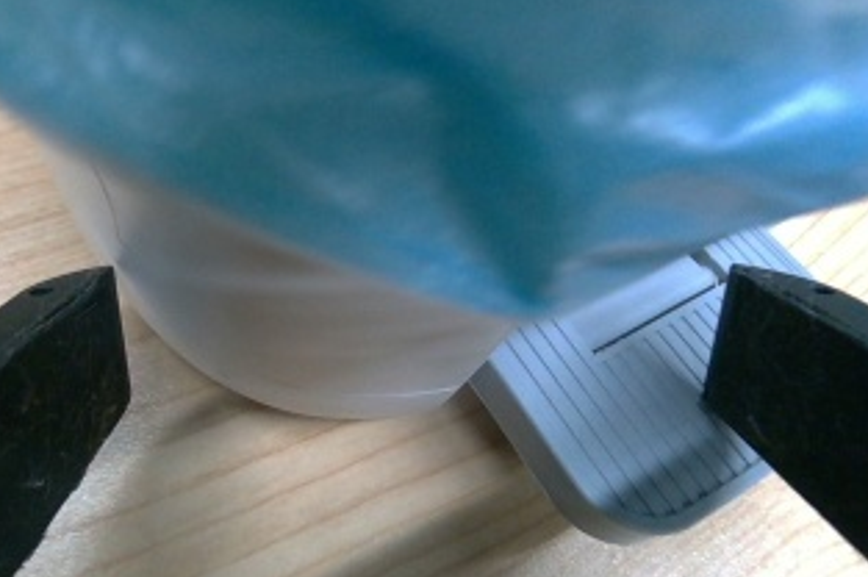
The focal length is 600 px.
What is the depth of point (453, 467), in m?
0.11
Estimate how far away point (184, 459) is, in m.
0.10
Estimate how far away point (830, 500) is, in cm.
6.7
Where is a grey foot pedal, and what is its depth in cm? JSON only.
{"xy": [592, 381], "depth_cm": 8.7}
